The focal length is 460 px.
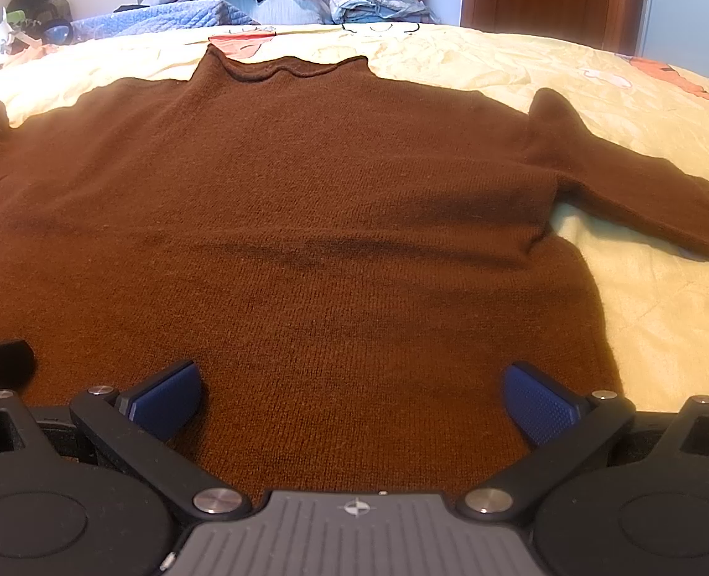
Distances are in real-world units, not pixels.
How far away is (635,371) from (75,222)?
270mm

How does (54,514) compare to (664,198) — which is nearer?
(54,514)

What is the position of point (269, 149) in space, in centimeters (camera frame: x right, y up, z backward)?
(-5.2, 8.4, -27.1)

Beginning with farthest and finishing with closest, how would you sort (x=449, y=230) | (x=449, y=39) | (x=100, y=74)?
1. (x=449, y=39)
2. (x=100, y=74)
3. (x=449, y=230)

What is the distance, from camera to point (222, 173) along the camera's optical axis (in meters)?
0.25

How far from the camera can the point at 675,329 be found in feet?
0.54

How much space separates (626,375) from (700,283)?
8.8 cm

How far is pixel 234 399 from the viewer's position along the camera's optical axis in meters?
0.14

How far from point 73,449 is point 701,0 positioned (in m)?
1.40

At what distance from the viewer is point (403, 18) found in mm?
1797

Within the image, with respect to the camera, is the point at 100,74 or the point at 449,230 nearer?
the point at 449,230

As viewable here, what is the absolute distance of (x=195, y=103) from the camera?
333mm

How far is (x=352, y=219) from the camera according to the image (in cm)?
21.0

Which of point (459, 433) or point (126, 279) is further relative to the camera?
point (126, 279)

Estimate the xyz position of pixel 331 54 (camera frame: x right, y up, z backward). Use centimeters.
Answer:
(-2.5, 24.9, -45.1)

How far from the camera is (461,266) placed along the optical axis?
189mm

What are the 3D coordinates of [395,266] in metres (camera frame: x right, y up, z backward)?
(0.017, 0.009, -0.189)

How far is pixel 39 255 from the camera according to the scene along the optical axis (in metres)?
0.20

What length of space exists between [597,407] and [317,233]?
14.6cm

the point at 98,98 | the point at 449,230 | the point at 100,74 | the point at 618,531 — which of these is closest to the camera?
the point at 618,531

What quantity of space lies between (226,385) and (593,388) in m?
0.12

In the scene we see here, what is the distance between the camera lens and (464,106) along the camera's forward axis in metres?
0.32

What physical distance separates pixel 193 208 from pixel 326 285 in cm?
9.0
